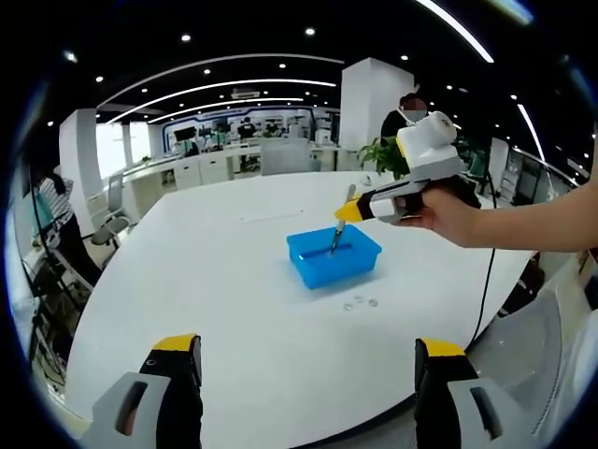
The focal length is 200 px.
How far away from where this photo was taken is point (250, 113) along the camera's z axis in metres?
4.012

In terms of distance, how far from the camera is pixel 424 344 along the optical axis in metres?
0.084

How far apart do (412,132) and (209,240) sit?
0.516m

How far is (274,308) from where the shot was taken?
31.9 centimetres

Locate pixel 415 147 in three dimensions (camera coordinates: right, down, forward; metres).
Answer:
(0.115, -0.101, 0.174)

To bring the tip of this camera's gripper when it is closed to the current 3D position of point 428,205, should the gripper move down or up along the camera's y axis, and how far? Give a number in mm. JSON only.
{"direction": "up", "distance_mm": 101}

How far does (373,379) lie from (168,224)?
2.424 ft

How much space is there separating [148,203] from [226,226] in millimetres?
2768

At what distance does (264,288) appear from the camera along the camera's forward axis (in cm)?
35.7

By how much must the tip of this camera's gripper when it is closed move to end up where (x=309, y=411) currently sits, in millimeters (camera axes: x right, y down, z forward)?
(-3, 148, 60)

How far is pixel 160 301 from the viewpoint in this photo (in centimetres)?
30.2

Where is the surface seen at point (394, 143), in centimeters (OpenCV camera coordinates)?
(33.8, -38.5, 65.9)

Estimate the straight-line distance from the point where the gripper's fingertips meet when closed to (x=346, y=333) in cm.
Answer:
19.0

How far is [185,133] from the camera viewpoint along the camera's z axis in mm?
3153

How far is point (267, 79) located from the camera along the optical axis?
292.9cm

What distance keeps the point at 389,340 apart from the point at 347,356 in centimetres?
7.3

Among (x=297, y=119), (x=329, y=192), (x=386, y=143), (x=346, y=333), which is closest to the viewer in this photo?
(x=346, y=333)

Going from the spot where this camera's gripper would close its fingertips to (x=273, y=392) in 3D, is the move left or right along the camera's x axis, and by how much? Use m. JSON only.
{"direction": "left", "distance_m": 0.049}

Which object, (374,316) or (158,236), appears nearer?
(374,316)

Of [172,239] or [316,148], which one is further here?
[316,148]

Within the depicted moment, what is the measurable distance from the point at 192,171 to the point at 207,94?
2.925m

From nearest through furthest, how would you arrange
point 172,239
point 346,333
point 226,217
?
point 346,333 → point 172,239 → point 226,217

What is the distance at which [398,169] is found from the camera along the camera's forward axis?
67.2 cm

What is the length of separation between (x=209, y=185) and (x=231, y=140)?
367.5cm

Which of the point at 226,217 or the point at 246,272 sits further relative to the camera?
the point at 226,217

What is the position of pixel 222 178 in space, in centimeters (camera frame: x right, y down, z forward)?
(-106.6, -78.0, 219.6)

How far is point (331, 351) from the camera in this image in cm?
25.1
